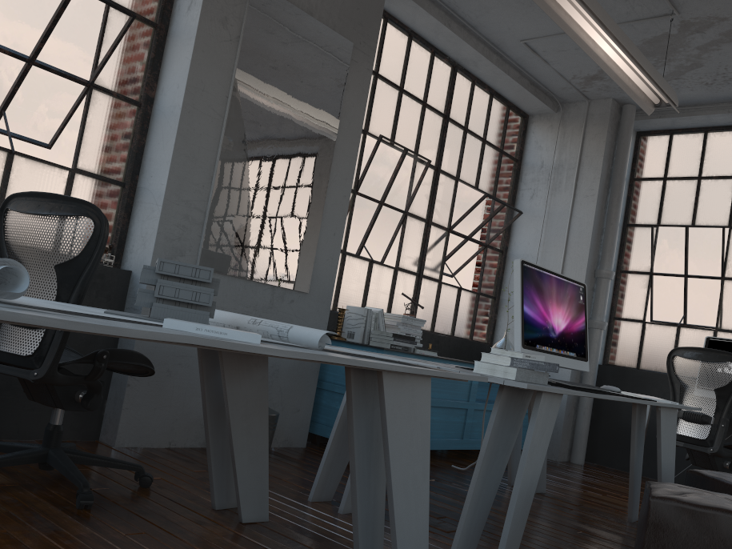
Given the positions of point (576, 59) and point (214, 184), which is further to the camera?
point (576, 59)

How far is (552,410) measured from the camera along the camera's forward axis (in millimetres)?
2781

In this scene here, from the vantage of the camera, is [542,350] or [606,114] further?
[606,114]

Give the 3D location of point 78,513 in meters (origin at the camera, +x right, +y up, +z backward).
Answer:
(-0.98, -0.82, -2.41)

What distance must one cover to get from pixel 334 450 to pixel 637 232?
14.9ft

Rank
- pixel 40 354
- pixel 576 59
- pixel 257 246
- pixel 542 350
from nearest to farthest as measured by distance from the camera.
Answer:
pixel 40 354, pixel 542 350, pixel 257 246, pixel 576 59

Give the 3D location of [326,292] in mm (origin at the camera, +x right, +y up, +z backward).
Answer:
(-260, -117, -4608)

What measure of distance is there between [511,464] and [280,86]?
8.90ft

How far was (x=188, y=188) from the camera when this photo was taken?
379cm

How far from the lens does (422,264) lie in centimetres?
584

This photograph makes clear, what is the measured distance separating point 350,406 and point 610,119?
202 inches

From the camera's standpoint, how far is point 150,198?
377cm

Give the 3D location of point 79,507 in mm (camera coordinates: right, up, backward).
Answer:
(-994, -809, -2453)

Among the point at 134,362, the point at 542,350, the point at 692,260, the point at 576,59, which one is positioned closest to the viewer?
the point at 134,362

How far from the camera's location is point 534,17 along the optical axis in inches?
204

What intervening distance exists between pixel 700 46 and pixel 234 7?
340 centimetres

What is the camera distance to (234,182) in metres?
3.99

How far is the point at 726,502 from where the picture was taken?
243 centimetres

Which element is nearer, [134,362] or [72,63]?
[134,362]

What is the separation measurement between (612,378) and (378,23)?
3.77 m

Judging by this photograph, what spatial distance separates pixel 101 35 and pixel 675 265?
511 centimetres

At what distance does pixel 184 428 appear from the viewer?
387 cm

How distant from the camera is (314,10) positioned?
4.38m
